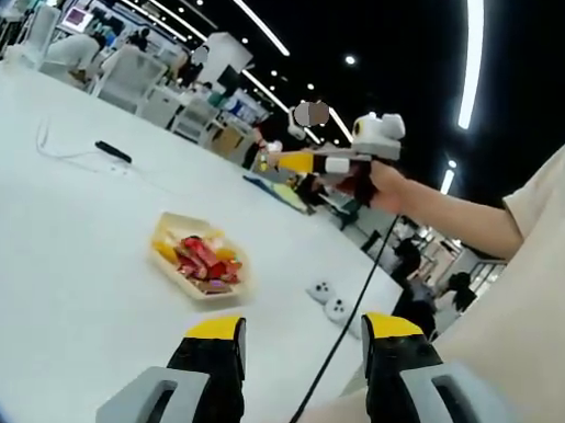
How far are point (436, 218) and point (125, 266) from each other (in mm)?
464

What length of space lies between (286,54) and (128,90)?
328.9cm

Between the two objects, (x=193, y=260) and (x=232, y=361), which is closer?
(x=232, y=361)

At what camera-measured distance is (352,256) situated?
1.35 meters

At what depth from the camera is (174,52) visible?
4002 millimetres

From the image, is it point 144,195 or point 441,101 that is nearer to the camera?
point 144,195

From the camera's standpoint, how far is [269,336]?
1.166 ft

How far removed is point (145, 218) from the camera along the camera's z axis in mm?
395

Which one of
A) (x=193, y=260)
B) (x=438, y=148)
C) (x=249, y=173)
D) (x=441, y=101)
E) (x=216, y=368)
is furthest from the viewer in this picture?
(x=438, y=148)

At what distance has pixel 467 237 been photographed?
10.77 inches

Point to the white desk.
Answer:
[44, 258]

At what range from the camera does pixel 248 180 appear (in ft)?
4.08

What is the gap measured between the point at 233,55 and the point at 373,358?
5778 millimetres

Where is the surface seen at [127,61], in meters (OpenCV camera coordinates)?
(-1.208, -1.119, 1.200)

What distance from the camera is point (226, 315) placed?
1.120 ft

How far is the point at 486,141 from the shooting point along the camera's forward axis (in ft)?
7.30

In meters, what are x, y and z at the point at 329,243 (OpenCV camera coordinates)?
(0.254, 0.176, 1.238)

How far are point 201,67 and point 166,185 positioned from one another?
3.93 meters
